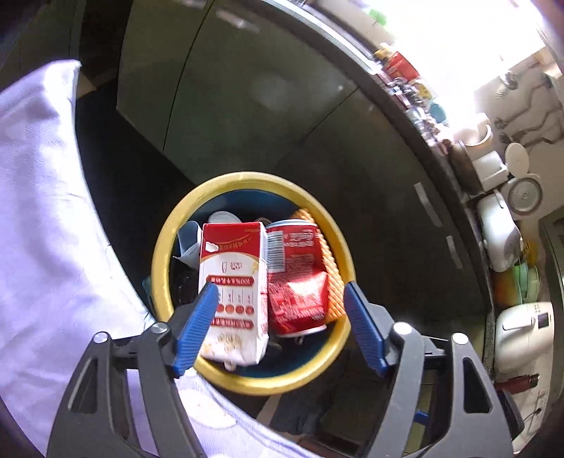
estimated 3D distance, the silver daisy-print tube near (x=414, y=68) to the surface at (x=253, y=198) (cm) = silver daisy-print tube not visible
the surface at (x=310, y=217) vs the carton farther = surface at (x=310, y=217)
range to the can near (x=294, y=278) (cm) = 19.9
